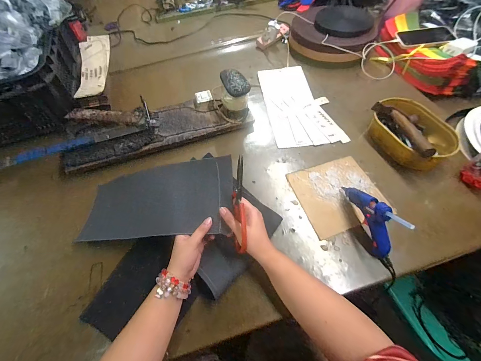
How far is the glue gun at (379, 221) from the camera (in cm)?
44.3
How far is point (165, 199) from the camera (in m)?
0.48
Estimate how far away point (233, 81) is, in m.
0.59
